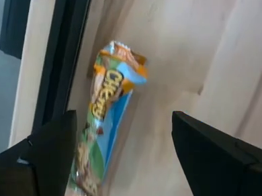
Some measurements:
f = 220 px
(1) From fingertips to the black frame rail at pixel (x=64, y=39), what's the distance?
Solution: ~0.068 m
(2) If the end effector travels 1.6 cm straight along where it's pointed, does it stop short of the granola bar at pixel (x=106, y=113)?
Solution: Yes
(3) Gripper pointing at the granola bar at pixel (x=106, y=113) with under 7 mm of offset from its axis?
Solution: No
